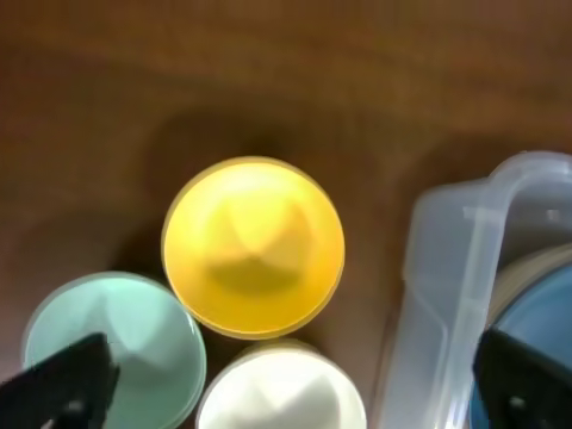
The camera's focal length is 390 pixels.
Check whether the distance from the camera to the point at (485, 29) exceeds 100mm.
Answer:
yes
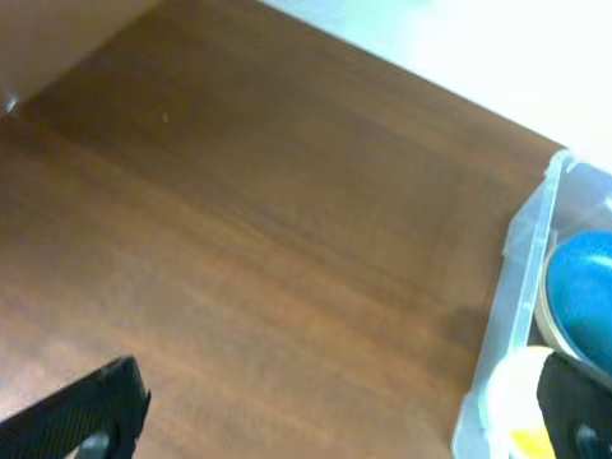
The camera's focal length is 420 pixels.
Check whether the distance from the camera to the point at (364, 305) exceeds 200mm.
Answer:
yes
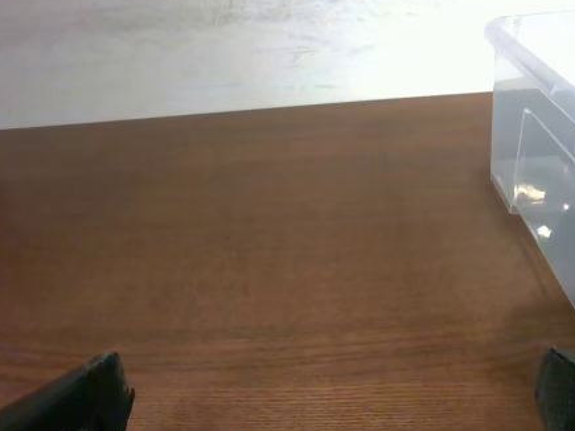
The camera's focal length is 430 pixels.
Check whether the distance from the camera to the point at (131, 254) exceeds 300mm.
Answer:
yes
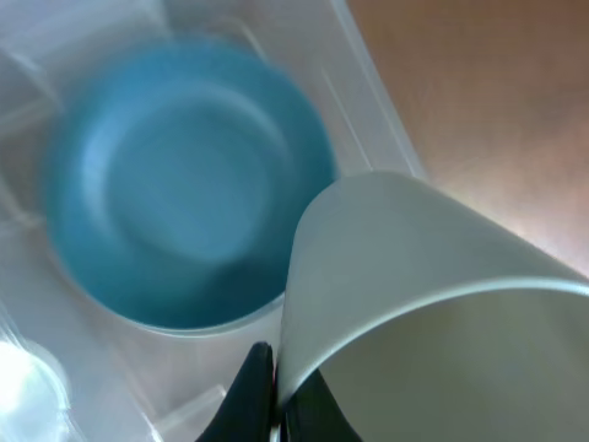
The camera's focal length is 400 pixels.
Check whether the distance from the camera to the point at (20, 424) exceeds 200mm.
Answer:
yes
